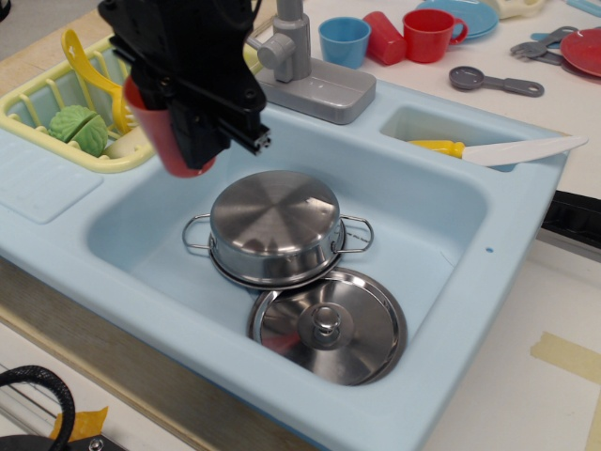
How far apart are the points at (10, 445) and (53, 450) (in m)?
0.021
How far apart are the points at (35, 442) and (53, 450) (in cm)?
1.0
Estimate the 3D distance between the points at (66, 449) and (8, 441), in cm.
2.8
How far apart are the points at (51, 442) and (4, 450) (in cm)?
2.1
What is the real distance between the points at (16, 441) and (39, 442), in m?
0.011
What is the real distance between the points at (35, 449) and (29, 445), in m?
0.004
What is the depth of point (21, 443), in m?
0.264
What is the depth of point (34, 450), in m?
0.262
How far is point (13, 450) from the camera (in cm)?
26.2
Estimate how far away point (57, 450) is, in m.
0.262
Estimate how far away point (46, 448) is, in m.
0.262
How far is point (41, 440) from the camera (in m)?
0.265
